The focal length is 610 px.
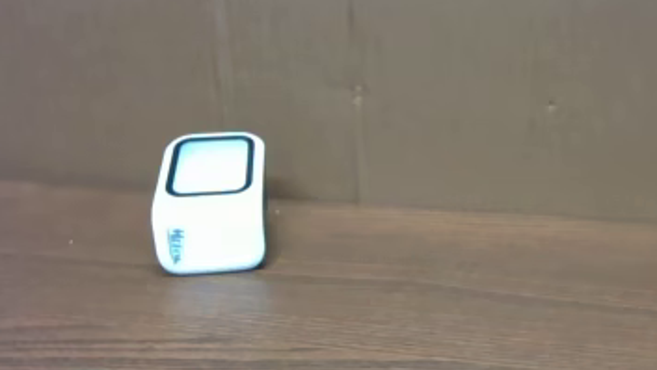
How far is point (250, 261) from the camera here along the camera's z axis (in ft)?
1.743

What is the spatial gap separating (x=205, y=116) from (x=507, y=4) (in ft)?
1.111

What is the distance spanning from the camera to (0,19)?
28.68 inches

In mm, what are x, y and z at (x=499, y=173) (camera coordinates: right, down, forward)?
(177, -12, 605)

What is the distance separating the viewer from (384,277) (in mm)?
508

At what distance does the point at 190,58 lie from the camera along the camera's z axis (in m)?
0.671

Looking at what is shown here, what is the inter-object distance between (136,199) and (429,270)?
0.361 metres

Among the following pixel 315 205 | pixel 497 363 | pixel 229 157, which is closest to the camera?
pixel 497 363

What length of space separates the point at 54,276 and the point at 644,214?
552 millimetres

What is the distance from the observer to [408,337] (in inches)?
16.81

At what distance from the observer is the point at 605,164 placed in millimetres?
566

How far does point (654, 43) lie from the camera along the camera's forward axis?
516 millimetres

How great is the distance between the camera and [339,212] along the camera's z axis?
0.642m

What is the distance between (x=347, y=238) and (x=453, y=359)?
0.683ft

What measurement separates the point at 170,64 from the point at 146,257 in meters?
0.219

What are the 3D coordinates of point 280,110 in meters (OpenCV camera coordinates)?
(-0.047, -0.077, 0.658)

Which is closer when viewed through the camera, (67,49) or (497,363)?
(497,363)

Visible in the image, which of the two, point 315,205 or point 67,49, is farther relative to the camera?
point 67,49

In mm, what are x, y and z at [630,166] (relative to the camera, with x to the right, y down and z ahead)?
(296, -19, 558)

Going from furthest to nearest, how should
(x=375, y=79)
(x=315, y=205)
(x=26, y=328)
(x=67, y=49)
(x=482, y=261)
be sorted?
(x=67, y=49), (x=315, y=205), (x=375, y=79), (x=482, y=261), (x=26, y=328)

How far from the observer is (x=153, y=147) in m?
0.724

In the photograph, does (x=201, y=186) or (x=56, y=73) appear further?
(x=56, y=73)
